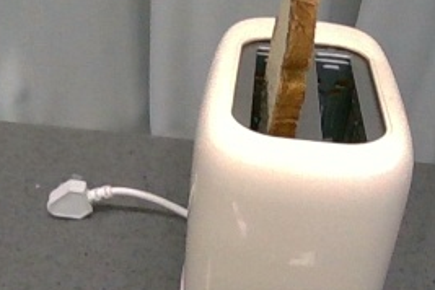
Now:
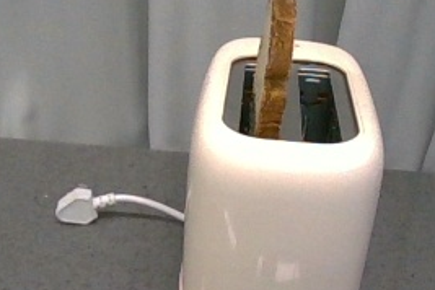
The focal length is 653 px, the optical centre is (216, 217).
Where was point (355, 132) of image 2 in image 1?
[382, 131]
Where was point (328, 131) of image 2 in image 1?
[348, 124]
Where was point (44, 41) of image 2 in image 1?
[38, 17]
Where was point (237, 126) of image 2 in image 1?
[247, 119]
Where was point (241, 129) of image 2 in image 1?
[253, 122]
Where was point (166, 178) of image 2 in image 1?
[168, 167]
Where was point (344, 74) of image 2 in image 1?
[367, 61]
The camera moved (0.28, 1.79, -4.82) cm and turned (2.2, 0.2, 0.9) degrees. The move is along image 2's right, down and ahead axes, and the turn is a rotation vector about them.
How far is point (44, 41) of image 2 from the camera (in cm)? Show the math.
Match in image 1: (38, 17)
Lens distortion: small
With the camera's turn undone = (38, 17) rotated by (-2.2, -0.2, -0.9) degrees = (35, 47)
Shift in x = 35 - 44 = -9 px, too small to triangulate
Depth ~ 68.9 cm
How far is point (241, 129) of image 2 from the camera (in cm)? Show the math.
Match in image 1: (253, 122)
Lens distortion: small
With the camera's turn undone = (253, 122) rotated by (-2.2, -0.2, -0.9) degrees = (249, 147)
Shift in y = 147 - 129 = 18 px
Pixels from centre = 147 - 217 = -70 px
Depth = (focal length * move down - pixels from centre * move ahead) / shift = (653 * 1.79 - (-70) * (-4.82)) / 18 = (1168.87 - 337.4) / 18 = 831.47 / 18 = 46.2 cm
